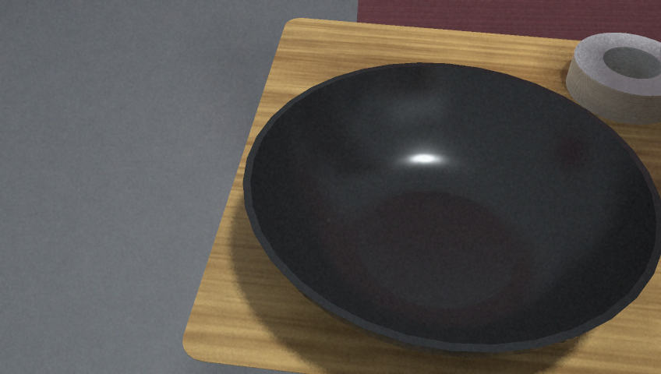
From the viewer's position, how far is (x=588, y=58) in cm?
39.6

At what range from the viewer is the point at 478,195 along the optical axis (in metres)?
0.333

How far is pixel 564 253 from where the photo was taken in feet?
0.980

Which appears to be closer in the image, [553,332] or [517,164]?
[553,332]

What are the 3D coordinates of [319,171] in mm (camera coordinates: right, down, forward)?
(-5, -7, 324)

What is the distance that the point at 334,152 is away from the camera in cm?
33.1

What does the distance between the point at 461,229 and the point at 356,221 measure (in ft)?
0.155

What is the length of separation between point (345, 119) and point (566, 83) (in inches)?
5.98

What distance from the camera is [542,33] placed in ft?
2.291

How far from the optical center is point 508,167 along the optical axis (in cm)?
33.5

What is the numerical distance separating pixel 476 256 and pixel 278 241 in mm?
90

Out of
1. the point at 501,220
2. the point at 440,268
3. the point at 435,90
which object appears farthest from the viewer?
the point at 435,90

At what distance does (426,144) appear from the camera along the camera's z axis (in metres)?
0.345

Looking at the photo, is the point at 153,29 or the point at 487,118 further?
the point at 153,29

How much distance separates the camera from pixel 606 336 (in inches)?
11.09

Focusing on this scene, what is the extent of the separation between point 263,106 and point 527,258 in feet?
0.543

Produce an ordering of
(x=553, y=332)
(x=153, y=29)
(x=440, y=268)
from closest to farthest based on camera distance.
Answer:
(x=553, y=332), (x=440, y=268), (x=153, y=29)

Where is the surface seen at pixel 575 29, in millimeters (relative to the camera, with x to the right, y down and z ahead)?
(242, -155, 696)

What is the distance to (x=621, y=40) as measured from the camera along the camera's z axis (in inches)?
16.15

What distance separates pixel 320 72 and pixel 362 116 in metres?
0.083

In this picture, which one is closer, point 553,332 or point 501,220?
point 553,332

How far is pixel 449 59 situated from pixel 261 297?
20.8 cm

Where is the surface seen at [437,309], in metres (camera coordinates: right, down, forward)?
(0.043, 0.050, 0.284)
